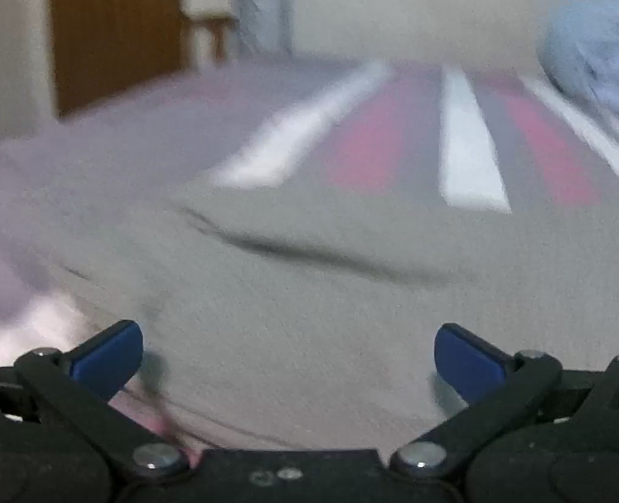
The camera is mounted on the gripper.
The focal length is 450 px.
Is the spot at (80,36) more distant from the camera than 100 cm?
yes
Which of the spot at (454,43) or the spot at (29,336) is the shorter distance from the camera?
The spot at (29,336), I think.
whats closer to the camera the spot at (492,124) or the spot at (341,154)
Looks like the spot at (341,154).
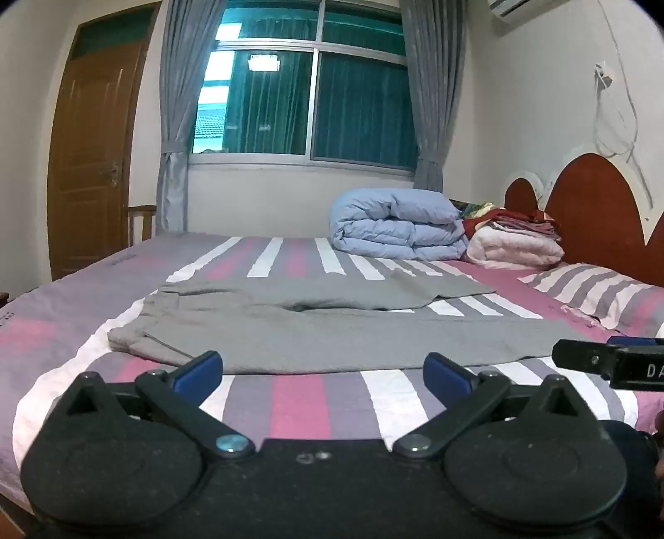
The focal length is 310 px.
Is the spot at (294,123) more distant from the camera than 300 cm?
no
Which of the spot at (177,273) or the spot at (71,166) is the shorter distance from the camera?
The spot at (177,273), I think.
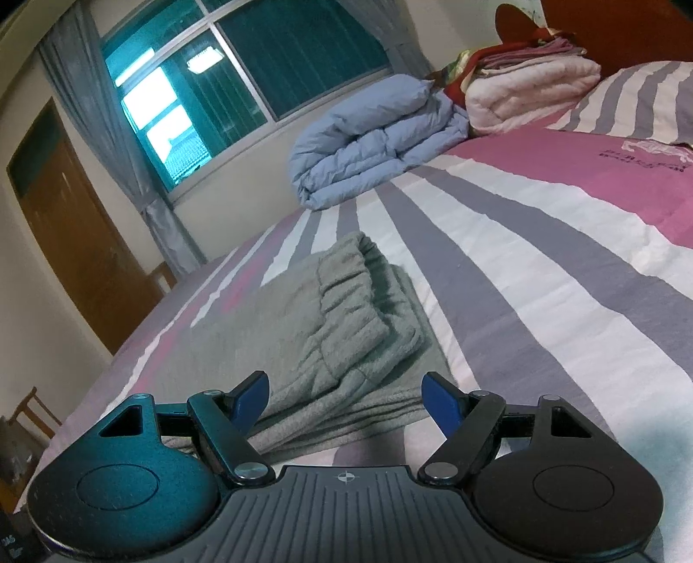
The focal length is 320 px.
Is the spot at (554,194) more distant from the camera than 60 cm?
no
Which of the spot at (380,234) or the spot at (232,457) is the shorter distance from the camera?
The spot at (232,457), I think.
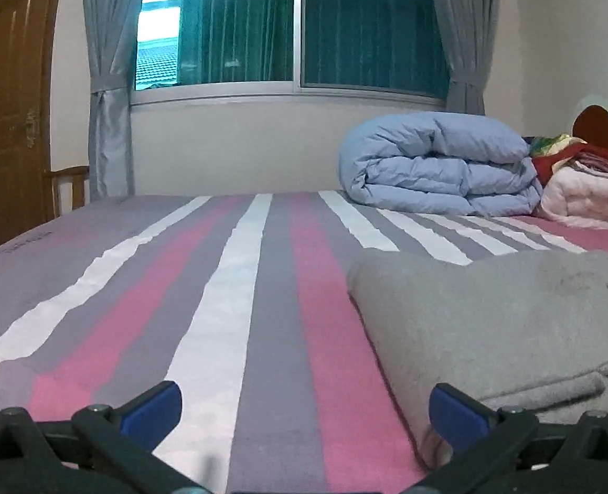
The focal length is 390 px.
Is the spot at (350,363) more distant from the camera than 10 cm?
yes
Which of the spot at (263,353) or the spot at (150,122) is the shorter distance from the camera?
The spot at (263,353), I think.
